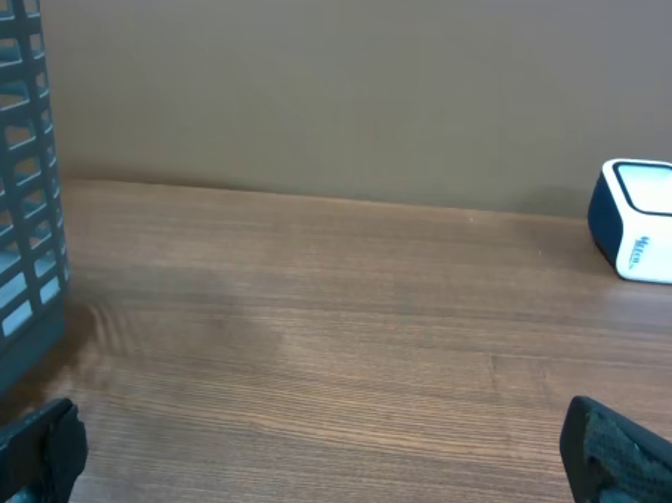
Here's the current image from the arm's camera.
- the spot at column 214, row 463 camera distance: 28cm
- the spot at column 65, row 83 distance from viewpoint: 60cm
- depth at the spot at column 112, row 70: 59cm
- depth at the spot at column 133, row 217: 55cm
